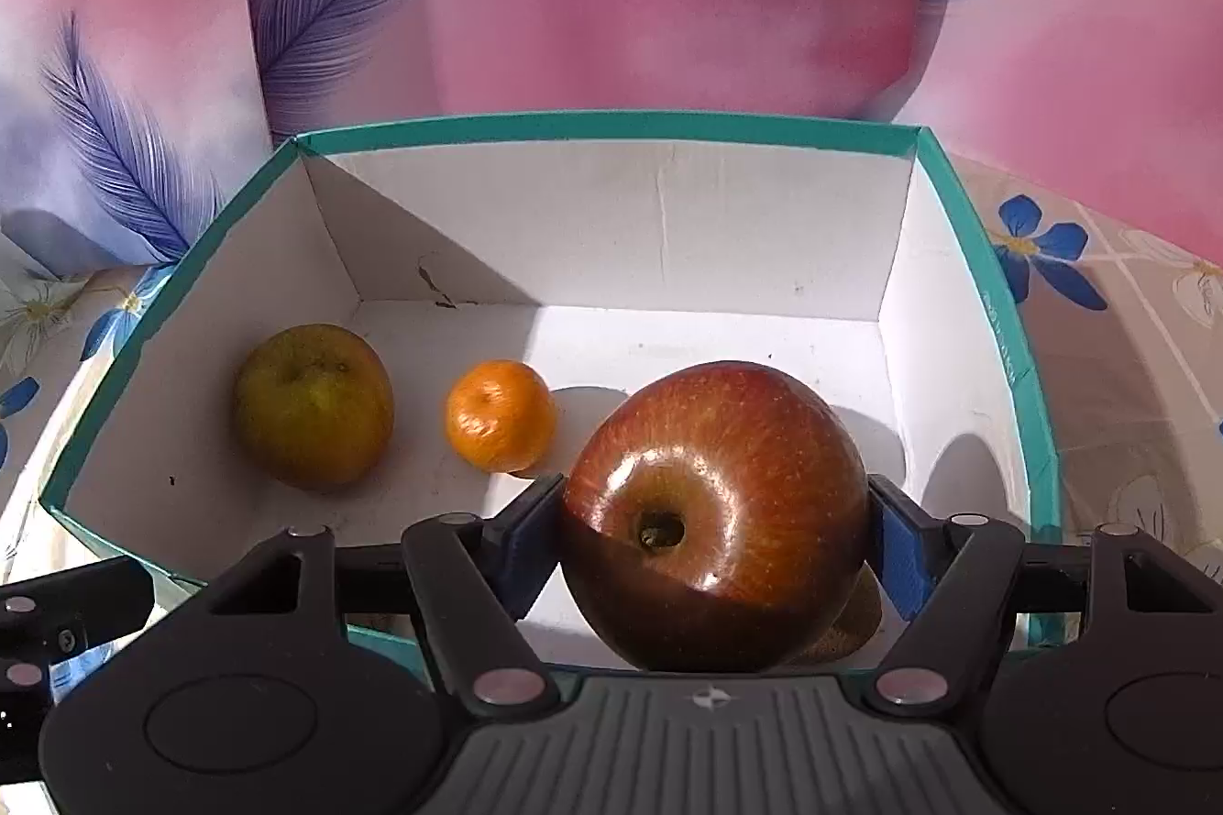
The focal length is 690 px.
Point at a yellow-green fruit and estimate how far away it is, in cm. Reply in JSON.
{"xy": [312, 397], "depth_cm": 22.6}
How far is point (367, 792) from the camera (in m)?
0.039
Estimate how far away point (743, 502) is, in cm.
10.8
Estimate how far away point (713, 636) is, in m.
0.105
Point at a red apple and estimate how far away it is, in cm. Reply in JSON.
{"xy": [713, 525], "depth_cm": 10.8}
